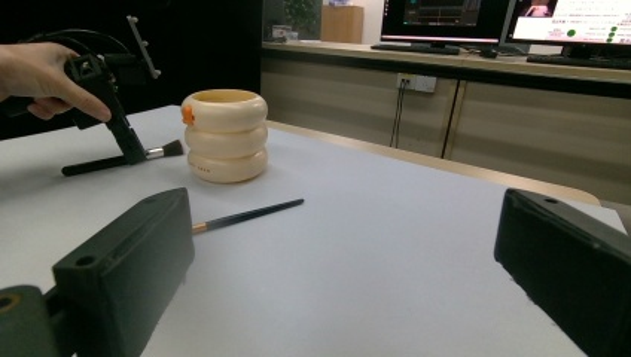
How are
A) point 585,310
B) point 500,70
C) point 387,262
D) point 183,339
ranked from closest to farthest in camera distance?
point 585,310
point 183,339
point 387,262
point 500,70

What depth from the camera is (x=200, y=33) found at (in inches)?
57.33

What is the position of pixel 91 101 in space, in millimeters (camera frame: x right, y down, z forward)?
(-245, -83, 352)

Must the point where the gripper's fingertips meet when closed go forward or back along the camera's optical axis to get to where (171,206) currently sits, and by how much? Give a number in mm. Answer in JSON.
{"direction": "back", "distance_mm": 35}

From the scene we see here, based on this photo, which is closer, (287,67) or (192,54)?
(192,54)

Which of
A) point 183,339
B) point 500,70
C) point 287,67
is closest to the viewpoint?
point 183,339

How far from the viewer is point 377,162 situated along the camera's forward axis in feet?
1.563

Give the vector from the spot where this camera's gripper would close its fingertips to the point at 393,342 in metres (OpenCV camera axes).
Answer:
(0.042, 0.100, 0.095)

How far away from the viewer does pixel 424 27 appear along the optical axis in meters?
1.690

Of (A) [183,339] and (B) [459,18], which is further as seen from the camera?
(B) [459,18]

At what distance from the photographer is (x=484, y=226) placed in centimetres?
33.4

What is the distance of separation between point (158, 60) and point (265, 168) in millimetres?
1370

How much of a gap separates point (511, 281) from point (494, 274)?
0.013 m

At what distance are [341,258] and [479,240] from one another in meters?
0.141

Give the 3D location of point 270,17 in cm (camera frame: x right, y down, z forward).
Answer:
(-29.0, -103.8, 207.9)

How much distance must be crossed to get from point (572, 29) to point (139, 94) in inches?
74.89

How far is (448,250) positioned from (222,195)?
0.246 metres

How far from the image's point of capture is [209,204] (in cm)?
35.4

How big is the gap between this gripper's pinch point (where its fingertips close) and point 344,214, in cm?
23.7

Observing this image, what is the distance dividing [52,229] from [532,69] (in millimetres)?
1239

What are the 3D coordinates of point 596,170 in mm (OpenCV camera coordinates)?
(1122, -29, 1281)

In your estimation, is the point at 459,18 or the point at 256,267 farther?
the point at 459,18

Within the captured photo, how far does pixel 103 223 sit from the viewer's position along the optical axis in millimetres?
310

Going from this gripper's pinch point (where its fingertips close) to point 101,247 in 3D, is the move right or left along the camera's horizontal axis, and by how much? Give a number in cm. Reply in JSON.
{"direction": "left", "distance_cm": 4.8}

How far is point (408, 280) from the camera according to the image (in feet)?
0.850

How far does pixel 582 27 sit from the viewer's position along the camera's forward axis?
4.416ft

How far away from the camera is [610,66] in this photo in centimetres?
122.2
